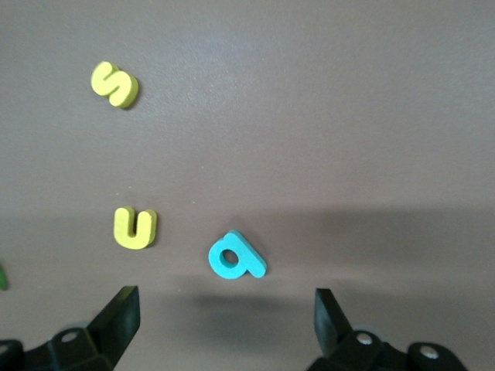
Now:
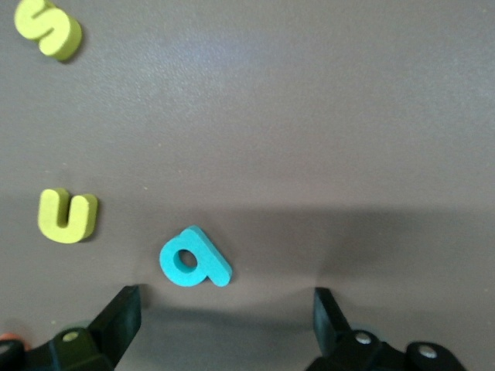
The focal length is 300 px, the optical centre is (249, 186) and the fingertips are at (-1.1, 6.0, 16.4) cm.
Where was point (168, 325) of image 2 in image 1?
[216, 311]
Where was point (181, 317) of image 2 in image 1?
[227, 303]
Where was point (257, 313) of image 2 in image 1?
[289, 298]
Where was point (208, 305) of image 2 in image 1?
[249, 293]
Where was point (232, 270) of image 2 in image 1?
[266, 264]
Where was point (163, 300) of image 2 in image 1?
[213, 290]
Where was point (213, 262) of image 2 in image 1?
[251, 258]
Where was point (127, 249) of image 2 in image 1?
[181, 251]
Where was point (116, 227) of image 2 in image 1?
[172, 234]
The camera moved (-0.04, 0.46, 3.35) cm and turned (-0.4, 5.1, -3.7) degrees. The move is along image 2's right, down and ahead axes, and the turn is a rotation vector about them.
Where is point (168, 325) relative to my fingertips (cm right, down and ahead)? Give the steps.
In image 1: (216, 311)
Lens distortion: small
Corrected for the turn = (216, 311) rotated by (0.4, -5.1, 3.7) degrees = (181, 307)
Shift in y = 307 - 325 = -18 px
Pixels from centre = 307 - 186 = 121 px
Depth = (focal length · move down - pixels from centre · move ahead) / shift = (300 · 0.46 - 121 · 3.35) / (-18) = (138 - 405.35) / (-18) = -267.35 / (-18) = 14.9 cm
Right of the camera = (x - centre x) · depth / focal length = (168 - 249) · 14.9 / 300 = -4.0 cm
Down from the camera = (y - centre y) · depth / focal length = (325 - 186) · 14.9 / 300 = 6.9 cm
Offset = (right, down, depth) - fingertips = (-4.0, 6.9, 14.9) - (-1.1, 6.0, 16.4) = (-2.9, 0.9, -1.5) cm
Between the fingers? maybe
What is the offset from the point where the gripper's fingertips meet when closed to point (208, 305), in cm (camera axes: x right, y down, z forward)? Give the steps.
In image 1: (249, 293)
Lens distortion: small
Corrected for the turn = (249, 293) rotated by (0.4, -5.1, 3.7) degrees = (215, 290)
Shift in y = 290 - 305 = -15 px
Pixels from centre = 290 - 186 = 104 px
Depth = (focal length · move down - pixels from centre · move ahead) / shift = (300 · 0.46 - 104 · 3.35) / (-15) = (138 - 348.4) / (-15) = -210.4 / (-15) = 14.0 cm
Right of the camera = (x - centre x) · depth / focal length = (208 - 249) · 14.0 / 300 = -1.9 cm
Down from the camera = (y - centre y) · depth / focal length = (305 - 186) · 14.0 / 300 = 5.6 cm
Offset = (right, down, depth) - fingertips = (-1.9, 5.6, 14.0) - (-1.1, 6.0, 16.4) = (-0.8, -0.4, -2.4) cm
Between the fingers? yes
